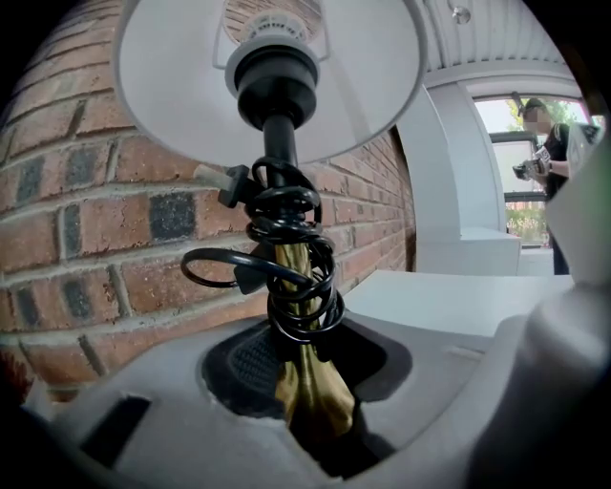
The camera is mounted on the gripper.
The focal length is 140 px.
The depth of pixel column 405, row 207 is 31.3 inches.
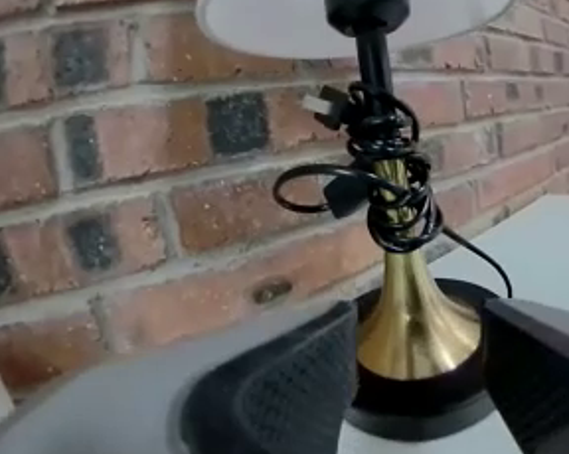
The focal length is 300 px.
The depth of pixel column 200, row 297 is 9.4 inches.
